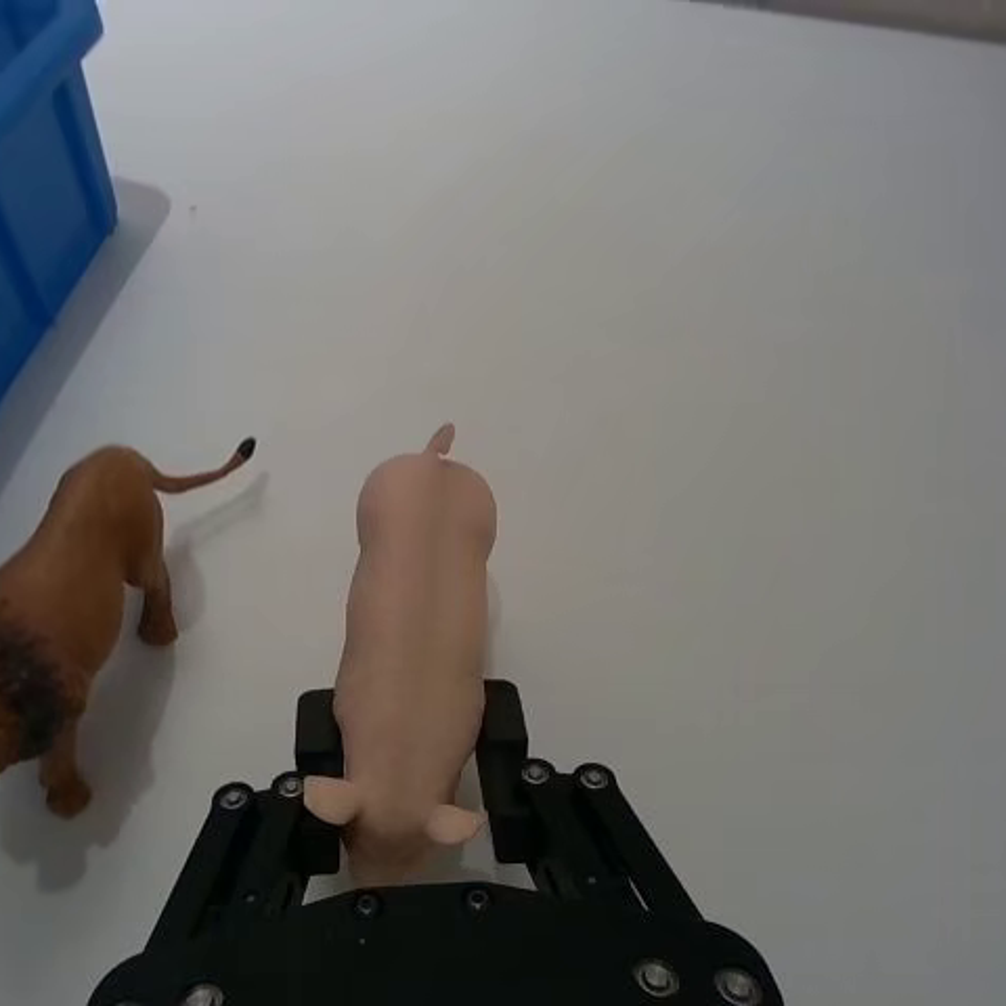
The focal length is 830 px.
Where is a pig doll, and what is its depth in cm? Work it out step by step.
Pixel: (420, 569)
Edge pixels: (343, 650), (487, 657)
Size in pixels = √((487 - 343)² + (657 - 650)²) = 144 px
Real size ≈ 2.9 cm
Distance from the camera = focal length × real size / size in pixels = 830 × 2.9 / 144 = 16.7 cm
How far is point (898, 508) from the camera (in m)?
0.230
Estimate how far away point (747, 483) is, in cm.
23.4
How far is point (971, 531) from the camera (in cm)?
22.6
